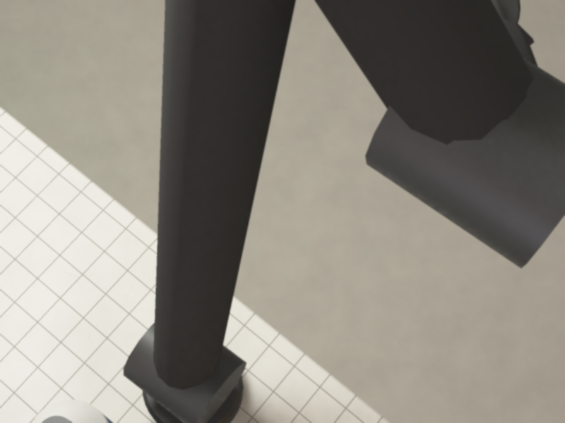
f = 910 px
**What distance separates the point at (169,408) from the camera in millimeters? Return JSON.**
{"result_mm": 739}

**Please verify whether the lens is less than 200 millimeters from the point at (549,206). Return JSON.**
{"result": false}

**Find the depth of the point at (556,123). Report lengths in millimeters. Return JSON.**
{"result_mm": 331}

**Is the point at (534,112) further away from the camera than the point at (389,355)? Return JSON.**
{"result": false}

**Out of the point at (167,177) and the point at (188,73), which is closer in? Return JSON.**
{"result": "point at (188,73)"}

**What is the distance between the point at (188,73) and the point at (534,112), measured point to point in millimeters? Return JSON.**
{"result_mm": 144}

